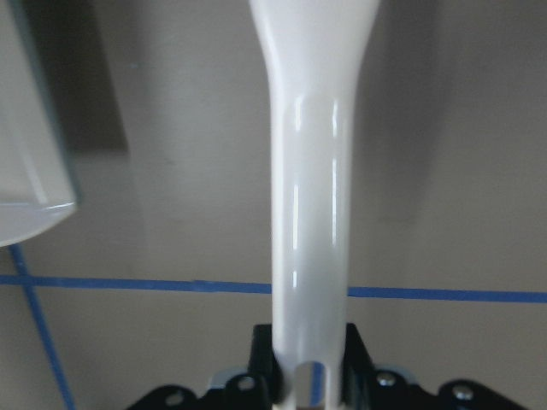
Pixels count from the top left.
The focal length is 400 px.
Prompt: What distance is point <388, 260> from the camera at? A rough figure will do. Write numbers in words.
Response: eleven inches

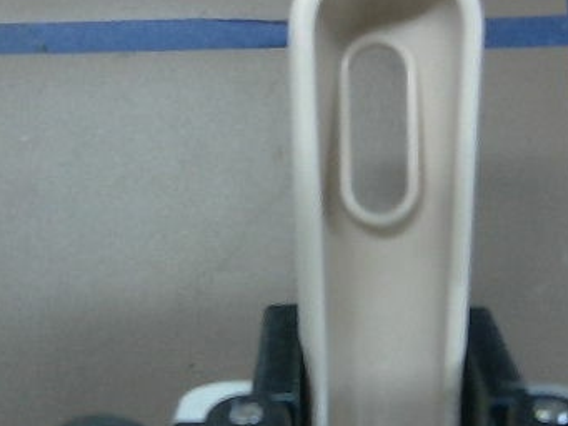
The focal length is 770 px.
Prompt: What distance is point <358, 4> from the camera at? A rough figure will do. Write numbers in words.
Response: six inches

